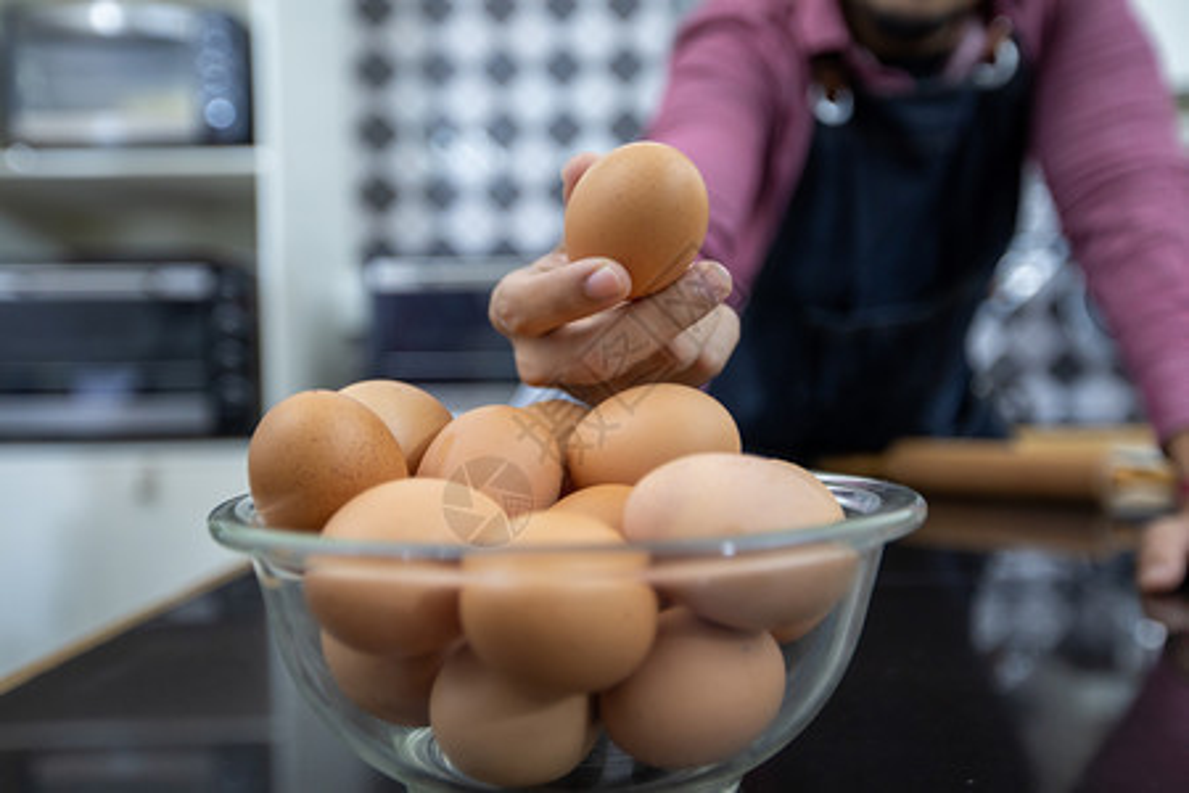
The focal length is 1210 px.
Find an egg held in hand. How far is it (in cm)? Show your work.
Pixel: (640, 212)
Opposite edges: (566, 212), (709, 215)
Span in the image = √((709 - 566)² + (215 - 212)²) = 143 px
True span ≈ 4.6 cm
Depth = focal length × true span / span in the image = 1210 × 4.6 / 143 = 38.9 cm
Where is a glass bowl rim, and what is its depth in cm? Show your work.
Pixel: (852, 532)
Opposite edges: (223, 543), (920, 522)
Span in the image = √((920 - 223)² + (543 - 522)²) = 697 px
True span ≈ 18.0 cm
Depth = focal length × true span / span in the image = 1210 × 18.0 / 697 = 31.2 cm
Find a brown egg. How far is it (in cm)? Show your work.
Pixel: (741, 514)
Opposite edges: (638, 485), (846, 590)
Span in the image = √((846 - 638)² + (590 - 485)²) = 233 px
True span ≈ 6.0 cm
Depth = focal length × true span / span in the image = 1210 × 6.0 / 233 = 31.2 cm
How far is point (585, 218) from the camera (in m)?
0.393
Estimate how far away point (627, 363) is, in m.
0.414
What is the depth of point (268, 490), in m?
0.335
